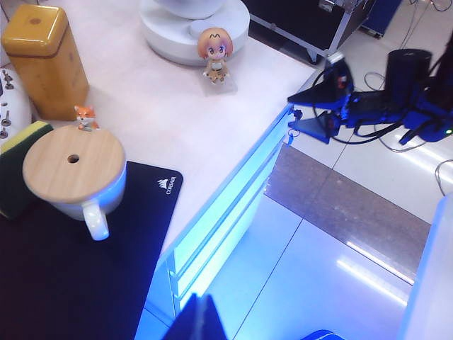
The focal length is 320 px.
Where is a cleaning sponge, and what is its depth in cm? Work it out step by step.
Position in the image: (16, 196)
Edges: (7, 217), (29, 125)
Span in pixels = √((29 - 7)² + (217 - 125)²) = 95 px
Actual span ≈ 11.1 cm
Distance = focal length × actual span / span in pixels = 320 × 11.1 / 95 = 37.4 cm
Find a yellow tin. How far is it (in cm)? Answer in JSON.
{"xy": [38, 42], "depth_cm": 38.2}
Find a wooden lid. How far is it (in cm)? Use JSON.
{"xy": [71, 163], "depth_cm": 35.8}
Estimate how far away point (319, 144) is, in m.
1.496
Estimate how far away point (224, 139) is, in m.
0.507
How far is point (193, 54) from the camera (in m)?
0.562
